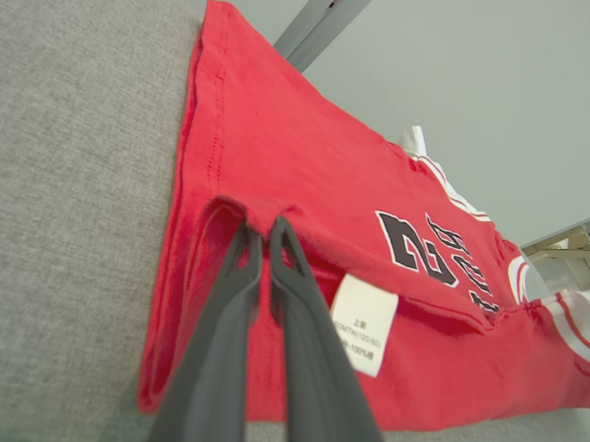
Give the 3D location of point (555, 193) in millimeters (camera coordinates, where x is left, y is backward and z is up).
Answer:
(-685, -944, 75)

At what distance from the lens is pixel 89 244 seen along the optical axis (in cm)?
9.7

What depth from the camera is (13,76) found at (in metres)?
0.104

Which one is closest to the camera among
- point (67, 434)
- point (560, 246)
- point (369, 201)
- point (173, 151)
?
point (67, 434)

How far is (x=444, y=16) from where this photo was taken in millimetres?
552

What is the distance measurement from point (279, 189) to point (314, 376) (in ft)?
0.397

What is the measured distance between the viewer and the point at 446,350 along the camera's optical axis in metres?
0.197

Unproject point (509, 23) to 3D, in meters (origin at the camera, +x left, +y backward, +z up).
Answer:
(-0.354, -0.570, 0.328)

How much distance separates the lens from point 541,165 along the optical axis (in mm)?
854

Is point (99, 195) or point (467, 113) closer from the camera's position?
point (99, 195)

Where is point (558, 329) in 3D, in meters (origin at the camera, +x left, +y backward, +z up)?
(-0.198, -0.272, -0.082)

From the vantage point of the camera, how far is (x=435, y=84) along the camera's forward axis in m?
0.649

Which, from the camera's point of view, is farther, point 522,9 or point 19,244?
point 522,9

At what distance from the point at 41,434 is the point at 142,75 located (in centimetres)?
14.4

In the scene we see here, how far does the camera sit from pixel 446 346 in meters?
0.199

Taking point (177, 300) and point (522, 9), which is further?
point (522, 9)

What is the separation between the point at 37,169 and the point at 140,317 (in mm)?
58

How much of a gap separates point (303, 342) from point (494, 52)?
722 mm

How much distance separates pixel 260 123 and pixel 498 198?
3.069 feet

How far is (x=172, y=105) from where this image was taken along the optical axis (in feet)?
0.501

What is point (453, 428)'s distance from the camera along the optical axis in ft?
0.611

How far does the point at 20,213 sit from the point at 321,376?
0.093 metres

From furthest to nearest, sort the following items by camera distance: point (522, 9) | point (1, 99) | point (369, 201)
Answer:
point (522, 9), point (369, 201), point (1, 99)
